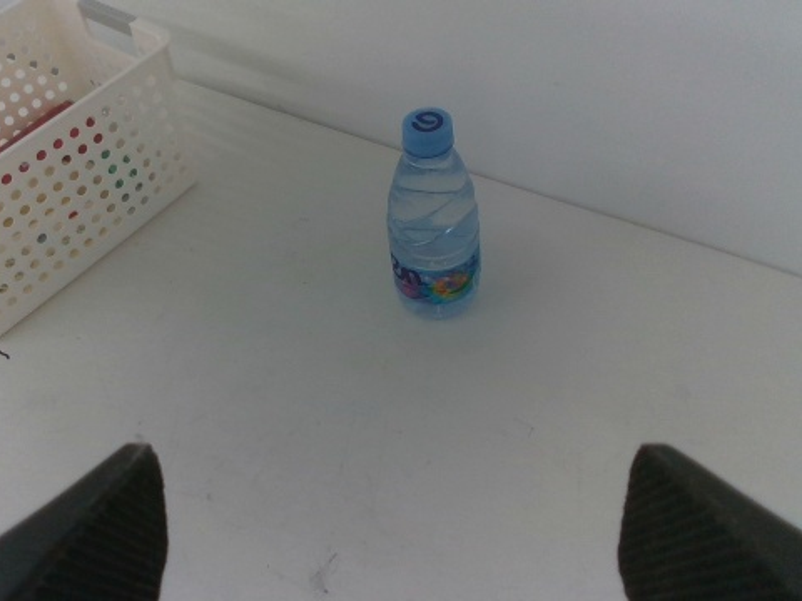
> What left-right shift would put the TCP in line with the bottle?
4.3 centimeters to the right.
> Would the gripper still be short of the bottle after advancing 58 centimeters in the direction it points? Return a boolean.
False
